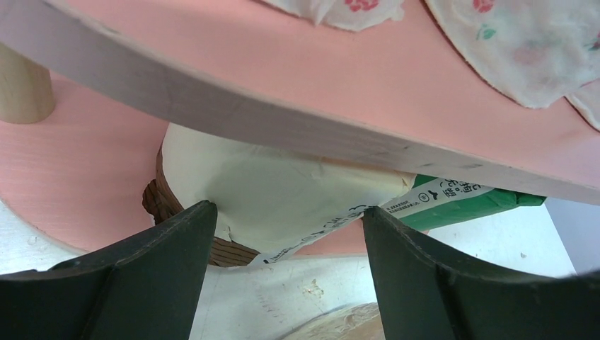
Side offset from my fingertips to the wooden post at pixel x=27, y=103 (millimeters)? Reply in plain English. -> The horizontal offset in the image from the tool tip to the wooden post at pixel x=27, y=103 is 135 millimeters left.
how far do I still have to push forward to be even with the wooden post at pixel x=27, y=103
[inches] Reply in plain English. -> Projected onto the approach axis, the distance from the fingertips to the wooden post at pixel x=27, y=103 comes to 1.7 inches.
